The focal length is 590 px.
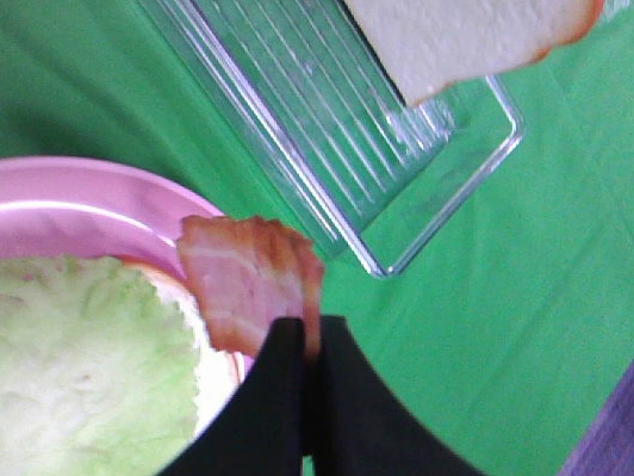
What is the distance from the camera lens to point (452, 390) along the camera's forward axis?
1.198ft

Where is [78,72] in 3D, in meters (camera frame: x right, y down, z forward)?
(-0.105, -0.073, 0.254)

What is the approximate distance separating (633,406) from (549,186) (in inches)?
58.03

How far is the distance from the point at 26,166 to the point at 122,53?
0.261 feet

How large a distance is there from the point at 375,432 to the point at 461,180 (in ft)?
0.84

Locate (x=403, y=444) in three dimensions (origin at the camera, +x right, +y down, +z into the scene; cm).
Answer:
(1.1, 2.6, 7.5)

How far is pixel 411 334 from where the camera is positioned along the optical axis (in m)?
0.35

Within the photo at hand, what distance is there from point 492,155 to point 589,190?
158 mm

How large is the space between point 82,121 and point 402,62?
17.3cm

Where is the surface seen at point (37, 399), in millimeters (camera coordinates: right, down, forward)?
(-103, 59, 220)

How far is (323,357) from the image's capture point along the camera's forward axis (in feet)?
0.33

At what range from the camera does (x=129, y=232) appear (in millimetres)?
252

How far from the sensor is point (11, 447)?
0.703ft

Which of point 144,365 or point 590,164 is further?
point 590,164

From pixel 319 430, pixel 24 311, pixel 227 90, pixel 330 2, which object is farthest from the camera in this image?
pixel 330 2

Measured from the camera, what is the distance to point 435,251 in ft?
1.18

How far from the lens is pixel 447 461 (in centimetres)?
7.2

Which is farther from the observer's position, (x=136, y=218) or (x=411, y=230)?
(x=411, y=230)

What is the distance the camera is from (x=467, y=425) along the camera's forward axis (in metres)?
0.37

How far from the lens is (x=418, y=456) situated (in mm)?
73

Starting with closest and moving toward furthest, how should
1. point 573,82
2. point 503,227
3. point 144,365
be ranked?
point 144,365
point 503,227
point 573,82

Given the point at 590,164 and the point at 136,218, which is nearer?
the point at 136,218
